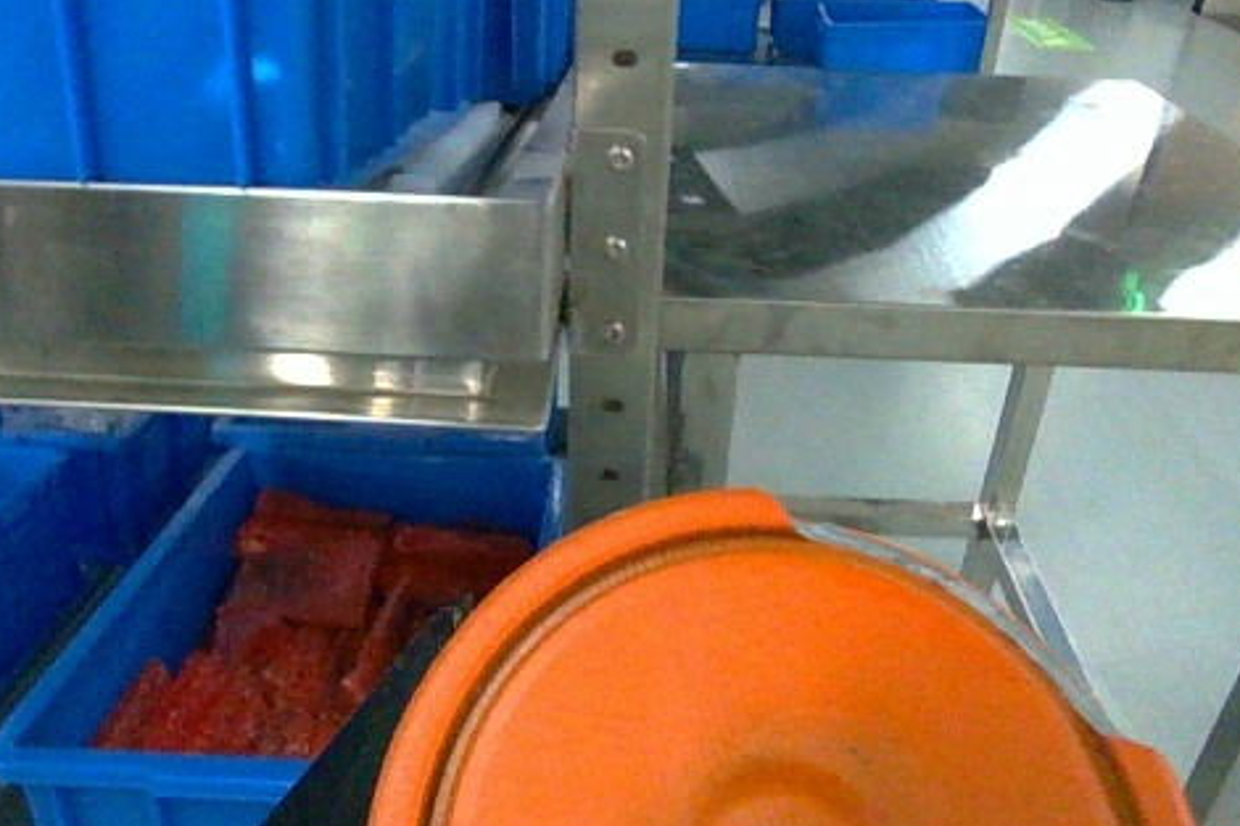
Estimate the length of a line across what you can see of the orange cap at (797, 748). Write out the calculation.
True span ≈ 4.9 cm
Opposite edges: (391, 748), (1151, 748)
Apparent span = 1151 - 391 = 760 px
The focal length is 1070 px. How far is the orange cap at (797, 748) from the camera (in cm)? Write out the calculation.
Depth = focal length × true span / apparent span = 1070 × 4.9 / 760 = 6.9 cm
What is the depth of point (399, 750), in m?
0.065
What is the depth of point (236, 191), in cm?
41.8
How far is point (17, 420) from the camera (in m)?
1.140
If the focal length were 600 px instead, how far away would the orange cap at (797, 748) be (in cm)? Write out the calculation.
Depth = focal length × true span / apparent span = 600 × 4.9 / 760 = 3.9 cm
